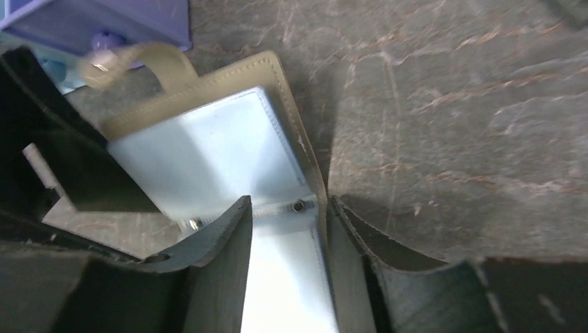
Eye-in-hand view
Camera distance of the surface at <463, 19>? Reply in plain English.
Approximately 12.7 cm.
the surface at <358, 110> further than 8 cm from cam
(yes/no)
yes
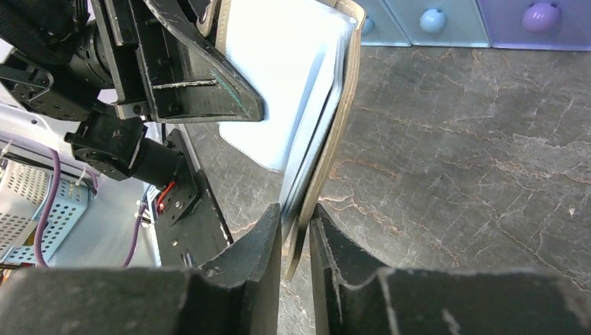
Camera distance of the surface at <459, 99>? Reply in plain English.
Approximately 26.0 cm.
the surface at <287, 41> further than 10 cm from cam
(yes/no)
yes
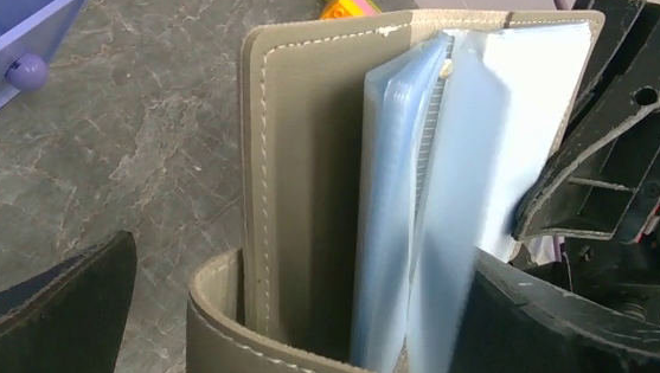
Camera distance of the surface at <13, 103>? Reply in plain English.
Approximately 26.2 cm.
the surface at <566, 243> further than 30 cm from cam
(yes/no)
yes
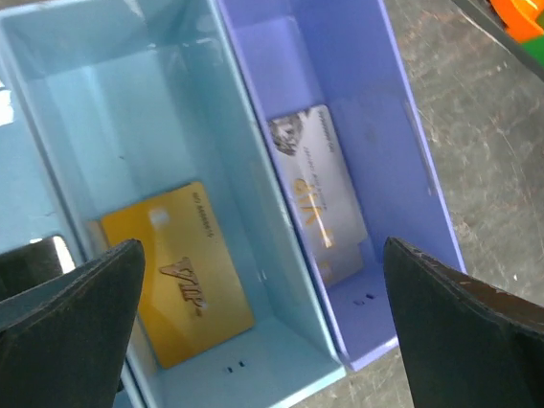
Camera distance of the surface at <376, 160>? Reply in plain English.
Approximately 22.1 cm.
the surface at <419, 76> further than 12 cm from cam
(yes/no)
yes
